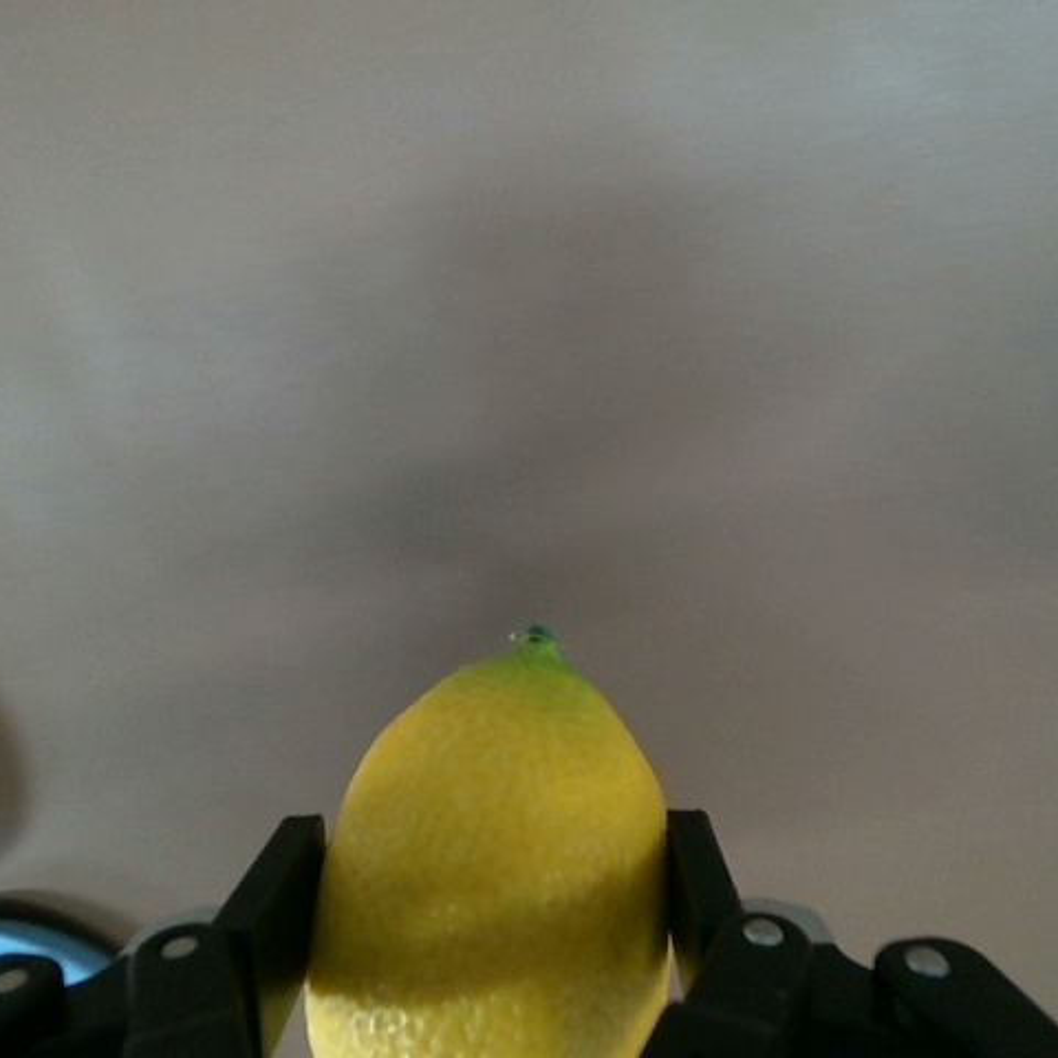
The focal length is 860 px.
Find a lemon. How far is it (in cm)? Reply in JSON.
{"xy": [490, 904], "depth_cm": 12.3}
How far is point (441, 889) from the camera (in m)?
0.124
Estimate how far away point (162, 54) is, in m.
0.277
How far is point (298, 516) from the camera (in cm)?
33.3
